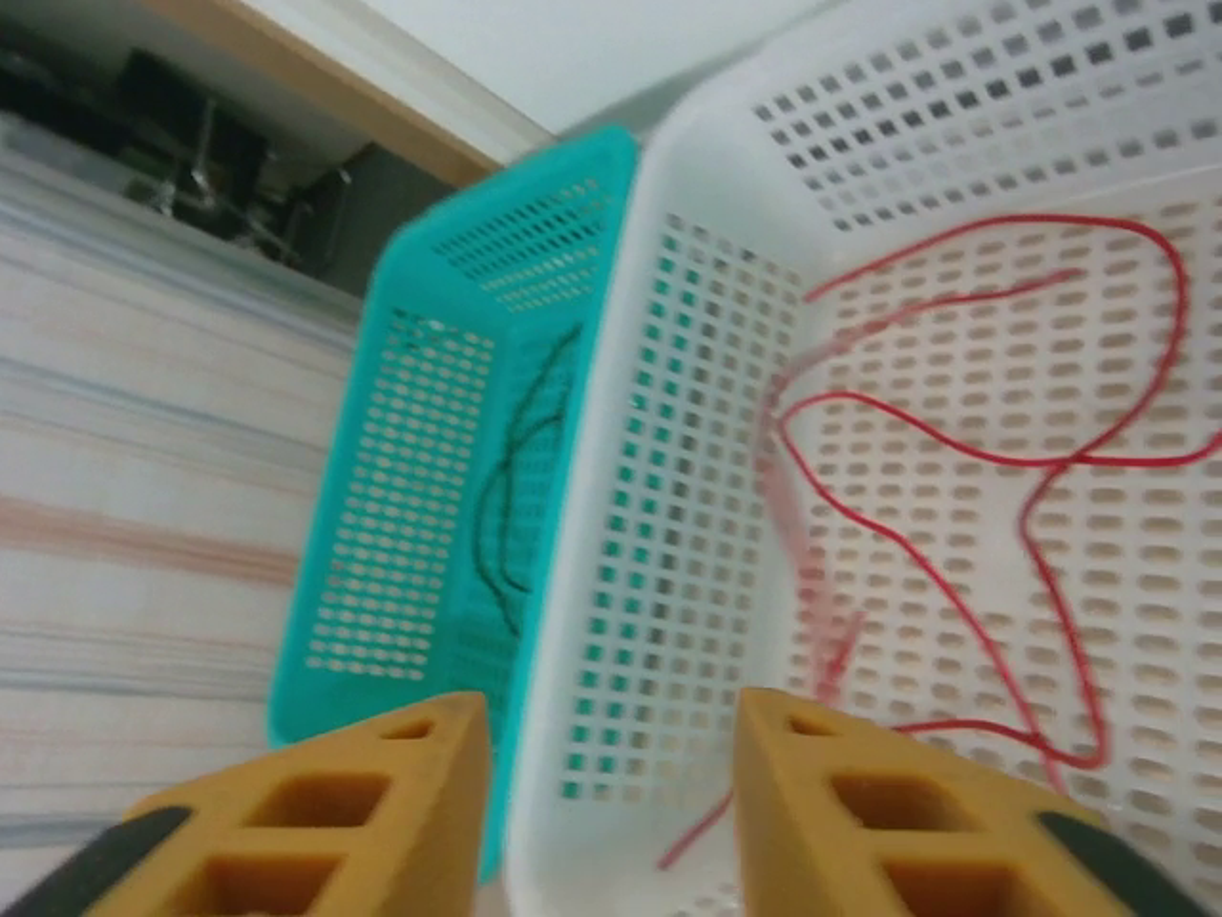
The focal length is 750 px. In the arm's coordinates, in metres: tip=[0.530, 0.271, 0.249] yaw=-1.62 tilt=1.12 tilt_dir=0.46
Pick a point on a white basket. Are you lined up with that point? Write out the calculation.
White basket: pixel (892, 123)
Spot straight below the gripper: (1114, 774)
Gap right in the image ~ -0.004 m
Gap up in the image ~ 0.236 m
Image right, in the arm's axes = (cos(yaw), sin(yaw)) = (cos(-1.62), sin(-1.62)) = (-0.049, -0.999)
Image up, in the arm's axes = (-sin(yaw), cos(yaw)) = (0.999, -0.049)
Move = gap right * image right + gap up * image up = -0.004 * (-0.049, -0.999) + 0.236 * (0.999, -0.049) = (0.236, -0.008) m
Goal = tip + move = (0.530, 0.271) + (0.236, -0.008) = (0.766, 0.263) m
Distance to move = sqrt(0.236**2 + (-0.008)**2) = 0.236 m
Lined up (within 0.02 m)? 0.236 >= 0.02, so no
